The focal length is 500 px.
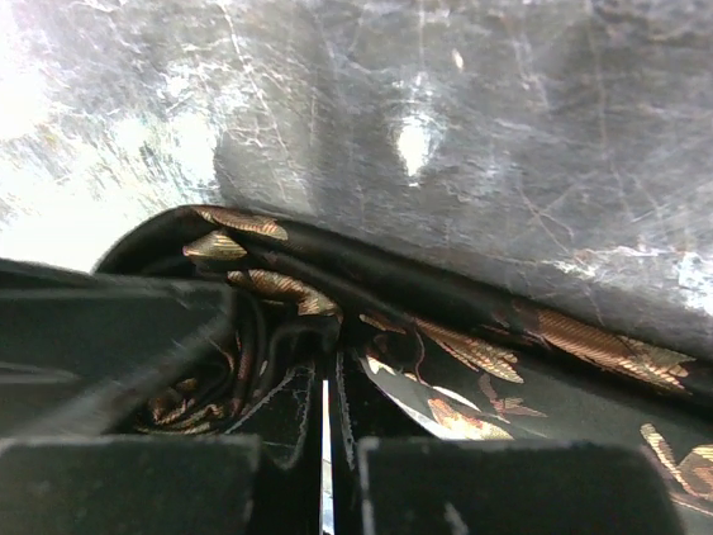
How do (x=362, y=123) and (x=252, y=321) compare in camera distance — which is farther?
(x=252, y=321)

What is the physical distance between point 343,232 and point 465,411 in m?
0.054

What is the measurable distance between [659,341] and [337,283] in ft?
0.210

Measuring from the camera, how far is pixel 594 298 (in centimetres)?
8.6

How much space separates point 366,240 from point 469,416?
0.052 m

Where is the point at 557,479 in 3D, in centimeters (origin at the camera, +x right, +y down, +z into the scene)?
(1.3, 1.4, 3.3)

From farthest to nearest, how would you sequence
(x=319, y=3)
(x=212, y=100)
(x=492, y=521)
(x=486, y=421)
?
(x=486, y=421) → (x=212, y=100) → (x=319, y=3) → (x=492, y=521)

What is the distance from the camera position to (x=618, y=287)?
8.1cm

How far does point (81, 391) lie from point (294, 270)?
5.2 cm

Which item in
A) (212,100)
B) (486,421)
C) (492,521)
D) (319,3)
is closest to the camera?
(492,521)

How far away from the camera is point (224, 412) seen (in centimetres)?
12.8

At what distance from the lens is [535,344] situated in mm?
97

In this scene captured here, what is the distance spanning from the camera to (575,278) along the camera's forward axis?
8.4cm

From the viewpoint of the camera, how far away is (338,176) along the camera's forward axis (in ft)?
0.307

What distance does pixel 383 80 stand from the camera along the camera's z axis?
7.2 cm

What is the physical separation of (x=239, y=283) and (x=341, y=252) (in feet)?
0.111

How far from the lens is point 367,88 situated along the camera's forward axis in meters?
0.074

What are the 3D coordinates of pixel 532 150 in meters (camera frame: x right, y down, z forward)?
(0.024, -0.016, 0.069)

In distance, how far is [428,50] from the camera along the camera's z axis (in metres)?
0.065

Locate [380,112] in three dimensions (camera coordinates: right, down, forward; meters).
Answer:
(0.004, -0.024, 0.077)

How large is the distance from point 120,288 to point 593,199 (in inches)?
3.73

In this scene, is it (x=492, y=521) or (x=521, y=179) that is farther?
(x=521, y=179)
